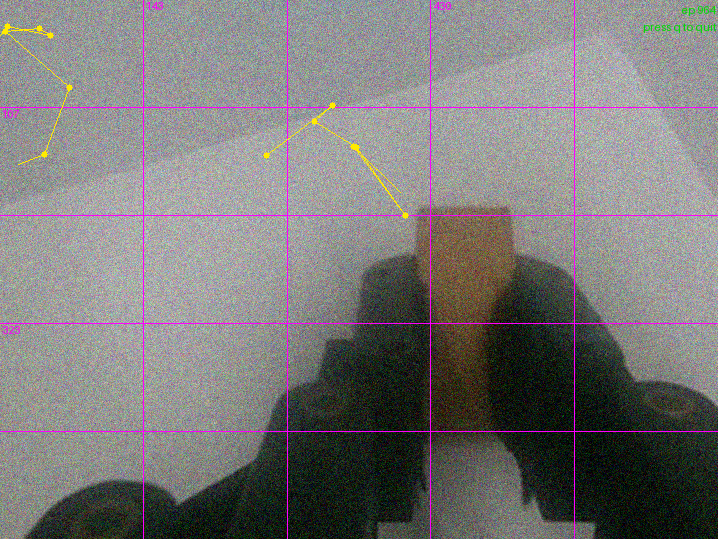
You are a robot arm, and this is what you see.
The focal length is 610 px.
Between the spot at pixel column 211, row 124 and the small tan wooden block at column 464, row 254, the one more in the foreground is the small tan wooden block at column 464, row 254.
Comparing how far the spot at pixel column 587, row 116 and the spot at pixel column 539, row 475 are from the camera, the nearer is the spot at pixel column 539, row 475.
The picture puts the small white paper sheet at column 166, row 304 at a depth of 11.4 centimetres.
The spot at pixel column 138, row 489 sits 6.5 centimetres from the camera.
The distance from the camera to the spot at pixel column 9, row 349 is 11.1 centimetres.
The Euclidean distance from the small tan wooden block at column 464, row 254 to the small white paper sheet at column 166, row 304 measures 5.5 centimetres.
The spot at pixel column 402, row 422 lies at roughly 7.7 centimetres from the camera.
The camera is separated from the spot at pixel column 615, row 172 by 12.4 centimetres.
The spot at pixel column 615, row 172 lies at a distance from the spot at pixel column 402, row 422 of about 7.9 centimetres.
